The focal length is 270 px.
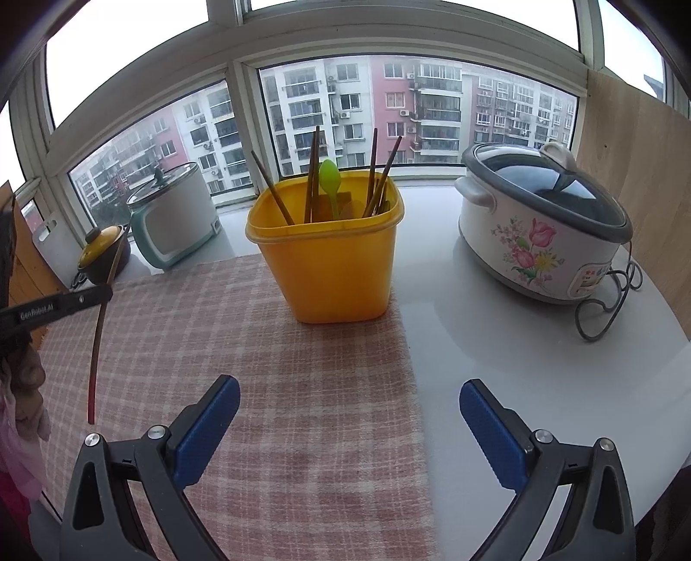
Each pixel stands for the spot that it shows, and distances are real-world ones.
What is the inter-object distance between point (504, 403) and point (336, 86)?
619mm

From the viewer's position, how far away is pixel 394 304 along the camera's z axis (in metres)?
0.321

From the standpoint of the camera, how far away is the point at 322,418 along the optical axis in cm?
23.8

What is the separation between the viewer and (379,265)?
244mm

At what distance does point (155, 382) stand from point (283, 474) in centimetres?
21.6

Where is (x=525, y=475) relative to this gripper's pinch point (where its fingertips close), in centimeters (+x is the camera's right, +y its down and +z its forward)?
(5.2, 1.6, -7.6)

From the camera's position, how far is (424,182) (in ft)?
1.830

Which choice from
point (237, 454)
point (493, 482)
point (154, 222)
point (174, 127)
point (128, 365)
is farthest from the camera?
point (174, 127)

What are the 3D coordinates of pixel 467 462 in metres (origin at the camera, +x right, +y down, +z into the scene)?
(0.110, 0.148, 0.193)

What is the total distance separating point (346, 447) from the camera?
0.215m

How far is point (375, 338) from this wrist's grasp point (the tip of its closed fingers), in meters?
0.168

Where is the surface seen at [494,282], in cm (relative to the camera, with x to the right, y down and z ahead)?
(20.8, -2.6, 33.6)

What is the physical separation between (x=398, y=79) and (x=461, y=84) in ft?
0.485

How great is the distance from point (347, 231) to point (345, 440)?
182 mm

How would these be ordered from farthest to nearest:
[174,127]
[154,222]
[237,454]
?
[174,127] → [154,222] → [237,454]

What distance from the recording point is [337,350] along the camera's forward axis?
0.289 m

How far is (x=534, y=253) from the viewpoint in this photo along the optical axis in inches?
9.67

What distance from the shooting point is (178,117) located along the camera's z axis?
1.361ft

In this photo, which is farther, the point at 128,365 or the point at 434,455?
the point at 128,365

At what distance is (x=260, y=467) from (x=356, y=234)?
228 millimetres

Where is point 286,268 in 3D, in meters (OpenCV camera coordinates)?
(-0.057, -0.029, 0.241)

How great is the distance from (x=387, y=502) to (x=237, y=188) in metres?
0.685

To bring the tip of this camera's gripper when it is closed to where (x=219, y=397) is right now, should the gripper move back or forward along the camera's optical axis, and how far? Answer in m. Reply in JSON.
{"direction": "back", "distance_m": 0.038}

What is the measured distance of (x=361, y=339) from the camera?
0.969ft

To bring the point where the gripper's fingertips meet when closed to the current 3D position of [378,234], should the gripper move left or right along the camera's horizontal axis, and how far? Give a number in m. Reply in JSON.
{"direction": "right", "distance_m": 0.024}

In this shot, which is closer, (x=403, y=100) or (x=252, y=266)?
(x=252, y=266)

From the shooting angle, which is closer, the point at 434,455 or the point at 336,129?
the point at 434,455
